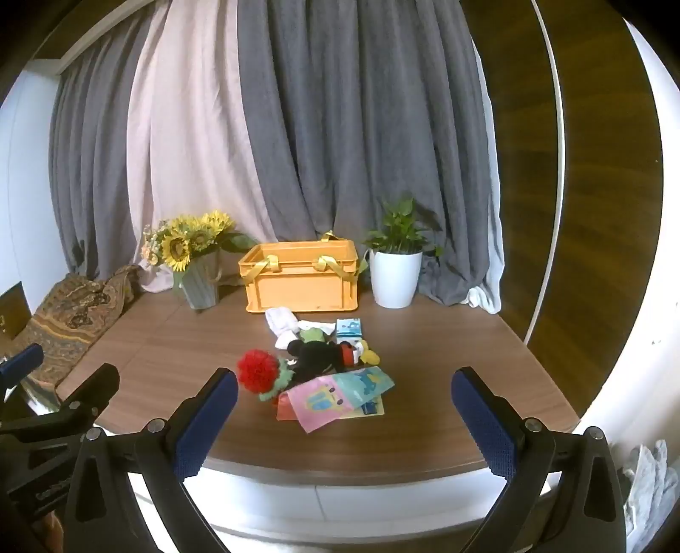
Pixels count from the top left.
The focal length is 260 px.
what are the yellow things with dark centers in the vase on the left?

sunflowers

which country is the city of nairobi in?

kenya

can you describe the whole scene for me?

a brown wooden surface sits in front of grey and pale pink curtains, with a vase of sunflowers, an orange crate and a leafy plant in a white pot along the back. in the middle there's a loose pile of soft toys, cloth and colorful printed pieces. black robot grippers with blue pads come in from both sides, and a patterned cloth lies on the left.

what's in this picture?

a wooden surface in front of curtains holds a pile of small colorful items, an orange crate and two pots of plants or flowers, with two black gripper arms reaching in from the front.

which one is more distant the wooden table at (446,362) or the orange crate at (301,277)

orange crate

